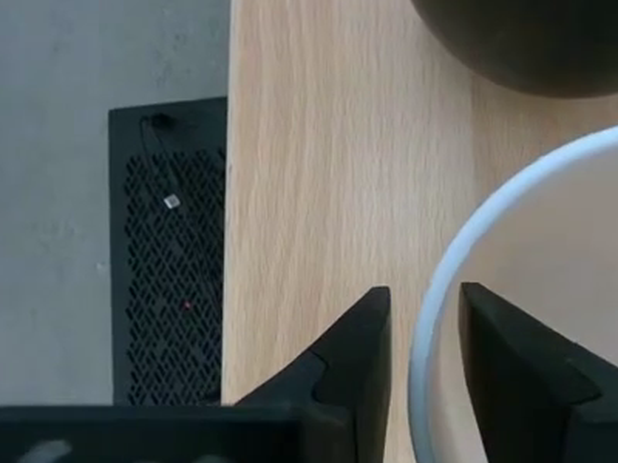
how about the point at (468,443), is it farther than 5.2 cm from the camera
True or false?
True
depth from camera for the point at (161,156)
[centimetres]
Around 71.4 cm
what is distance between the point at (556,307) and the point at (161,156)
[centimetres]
Around 64.9 cm
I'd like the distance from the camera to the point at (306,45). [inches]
Around 7.3 in
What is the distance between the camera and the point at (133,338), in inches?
Around 28.2 in
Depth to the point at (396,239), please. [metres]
Around 0.168 m
